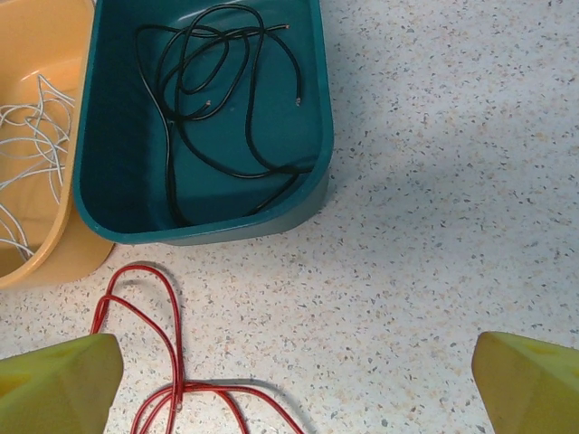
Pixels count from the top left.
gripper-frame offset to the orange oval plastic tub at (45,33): 0.223 meters to the left, then 0.083 meters up, then 0.288 meters forward
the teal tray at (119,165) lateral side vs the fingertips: left
